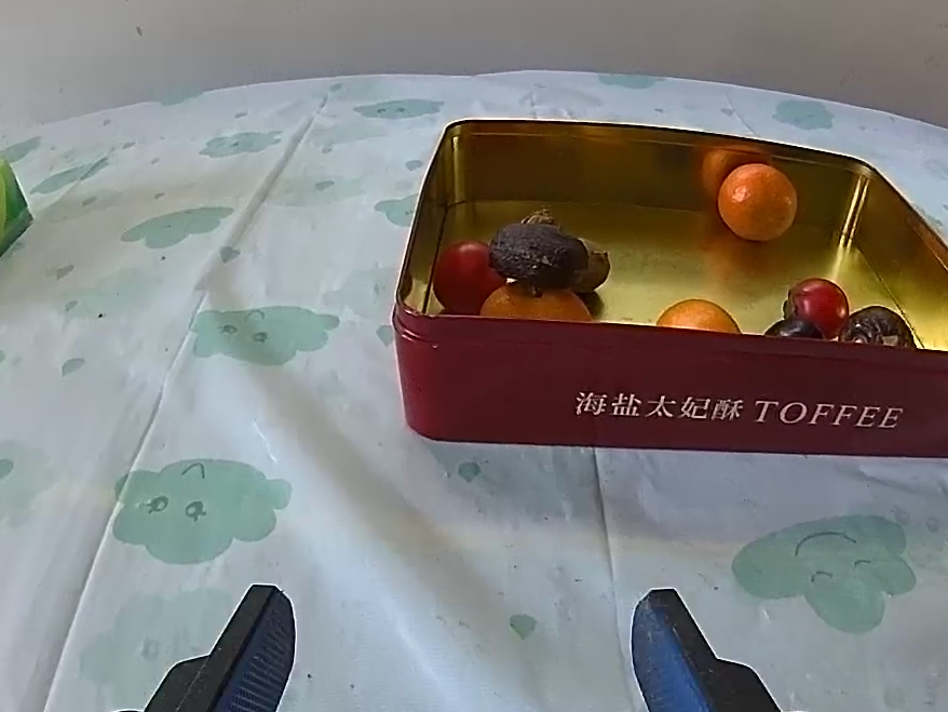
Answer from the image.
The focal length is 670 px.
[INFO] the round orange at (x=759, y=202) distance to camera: 29.9 centimetres
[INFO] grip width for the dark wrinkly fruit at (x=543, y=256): 3.2 centimetres
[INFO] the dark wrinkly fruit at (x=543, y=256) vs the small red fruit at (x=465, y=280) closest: the dark wrinkly fruit
